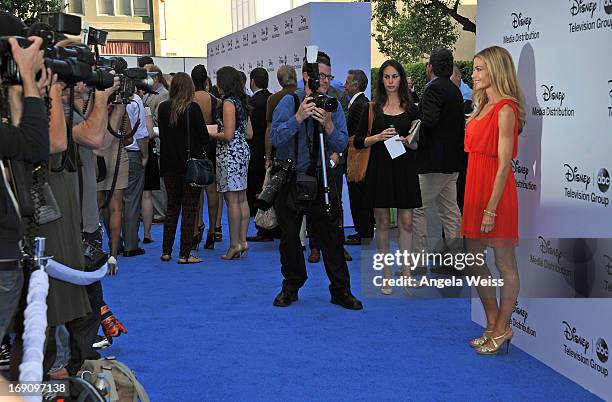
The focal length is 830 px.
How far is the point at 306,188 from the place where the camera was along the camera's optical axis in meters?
6.07

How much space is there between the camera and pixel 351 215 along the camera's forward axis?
9797 millimetres

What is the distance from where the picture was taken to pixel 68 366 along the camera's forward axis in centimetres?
378

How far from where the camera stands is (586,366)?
4.50m

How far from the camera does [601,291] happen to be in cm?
434

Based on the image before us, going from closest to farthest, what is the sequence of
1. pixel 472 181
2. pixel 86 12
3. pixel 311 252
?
1. pixel 472 181
2. pixel 311 252
3. pixel 86 12

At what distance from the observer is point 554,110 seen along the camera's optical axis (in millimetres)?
4695

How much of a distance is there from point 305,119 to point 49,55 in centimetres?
300

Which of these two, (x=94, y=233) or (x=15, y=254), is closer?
(x=15, y=254)

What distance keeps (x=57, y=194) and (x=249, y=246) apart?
18.6ft

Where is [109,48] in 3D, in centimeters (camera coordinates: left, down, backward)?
(883, -685, -3731)

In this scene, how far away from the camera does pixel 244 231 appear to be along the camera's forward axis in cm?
845

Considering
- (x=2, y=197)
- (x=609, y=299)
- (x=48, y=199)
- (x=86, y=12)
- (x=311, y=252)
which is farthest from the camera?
(x=86, y=12)

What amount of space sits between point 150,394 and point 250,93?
385 inches

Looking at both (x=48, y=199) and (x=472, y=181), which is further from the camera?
(x=472, y=181)

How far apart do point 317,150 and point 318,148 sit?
0.02m

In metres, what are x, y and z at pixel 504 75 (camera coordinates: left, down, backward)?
(-1.15, -0.73, -4.81)

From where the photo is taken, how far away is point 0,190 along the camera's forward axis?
281 centimetres

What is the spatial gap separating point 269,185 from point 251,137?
2650 mm

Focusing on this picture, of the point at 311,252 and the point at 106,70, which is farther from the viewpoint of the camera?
the point at 311,252

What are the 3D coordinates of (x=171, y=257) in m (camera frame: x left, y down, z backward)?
(1.39, 0.58, -8.58)

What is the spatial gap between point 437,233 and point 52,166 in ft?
19.6

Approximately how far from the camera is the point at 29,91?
2.86 meters
